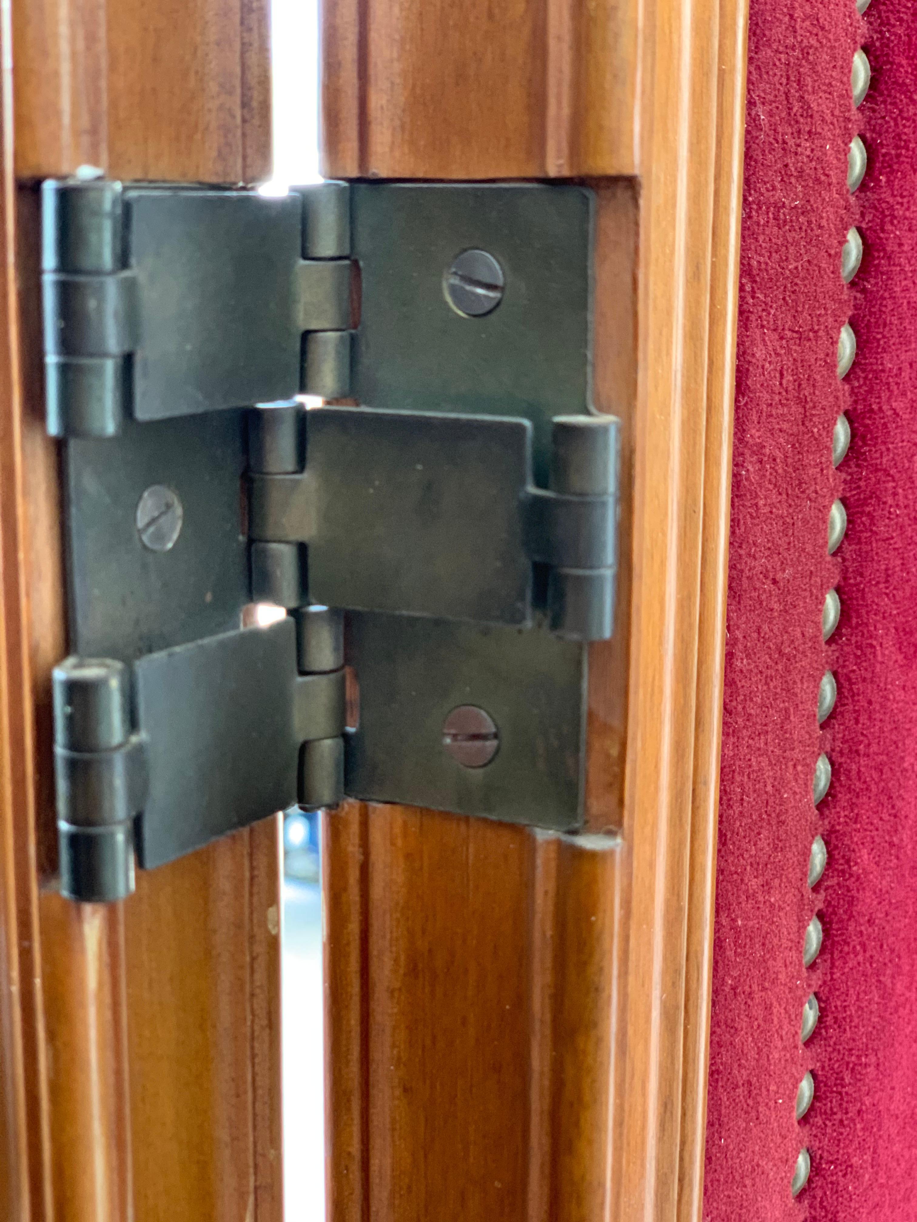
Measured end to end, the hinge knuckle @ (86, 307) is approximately 30 mm.
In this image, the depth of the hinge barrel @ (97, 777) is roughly 281 mm.
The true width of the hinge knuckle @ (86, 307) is 11 mm.
